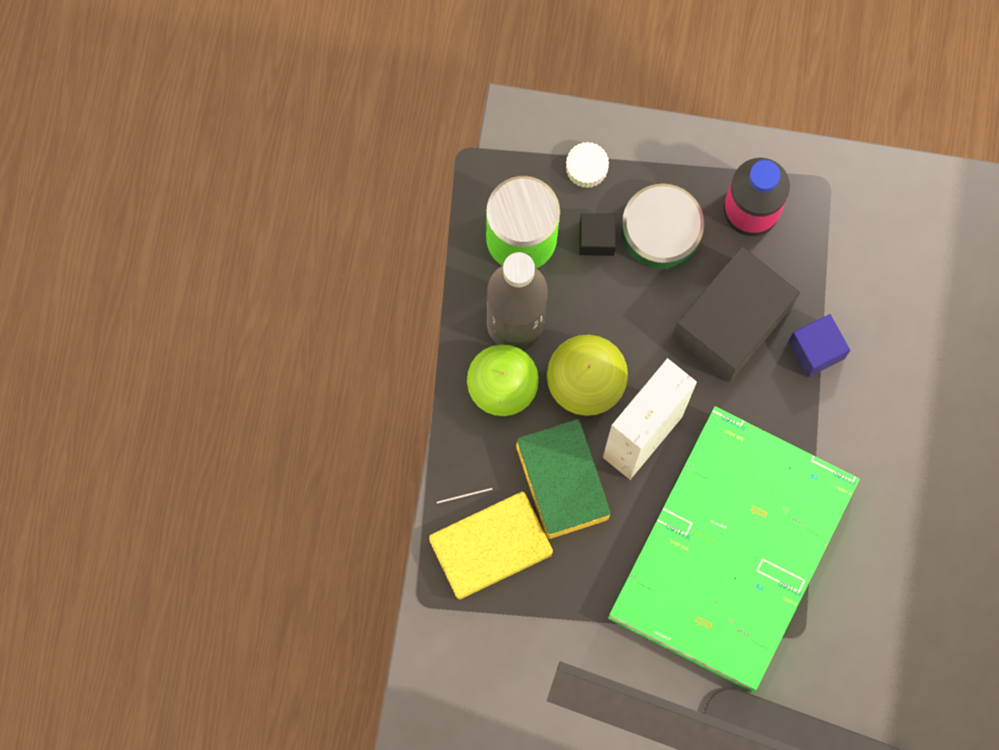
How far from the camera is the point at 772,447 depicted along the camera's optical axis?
8.434 ft

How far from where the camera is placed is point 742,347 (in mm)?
2563

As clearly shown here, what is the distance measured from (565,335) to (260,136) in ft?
3.55

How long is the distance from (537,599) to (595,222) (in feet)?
1.30

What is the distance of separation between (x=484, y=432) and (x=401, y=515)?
2.900ft

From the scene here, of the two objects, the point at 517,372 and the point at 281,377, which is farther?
the point at 281,377

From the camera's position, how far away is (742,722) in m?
2.54

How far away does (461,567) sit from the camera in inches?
100.33

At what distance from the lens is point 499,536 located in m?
2.56

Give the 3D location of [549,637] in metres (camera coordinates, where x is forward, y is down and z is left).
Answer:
(2.564, 0.267, -0.050)

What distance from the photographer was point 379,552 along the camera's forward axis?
11.354ft

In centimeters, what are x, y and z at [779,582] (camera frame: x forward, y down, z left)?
(254.2, 20.9, -28.3)

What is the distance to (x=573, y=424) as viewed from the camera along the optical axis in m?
2.57

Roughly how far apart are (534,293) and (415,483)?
1.05 m

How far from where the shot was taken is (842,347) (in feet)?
8.47

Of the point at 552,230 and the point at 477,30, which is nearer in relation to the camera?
the point at 552,230

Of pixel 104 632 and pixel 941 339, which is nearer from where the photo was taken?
pixel 941 339
